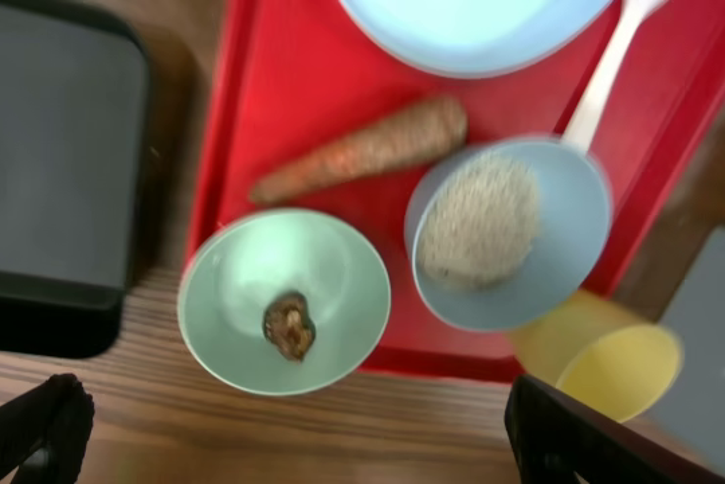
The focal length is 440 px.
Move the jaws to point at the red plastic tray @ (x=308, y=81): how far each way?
Right 0.6 cm / up 4.7 cm
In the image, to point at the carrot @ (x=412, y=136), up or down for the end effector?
Up
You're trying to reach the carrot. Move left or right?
Right
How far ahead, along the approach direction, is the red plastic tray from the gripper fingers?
18.7 cm
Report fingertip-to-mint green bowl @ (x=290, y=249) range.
18.1 cm
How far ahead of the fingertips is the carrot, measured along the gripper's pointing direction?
16.2 cm
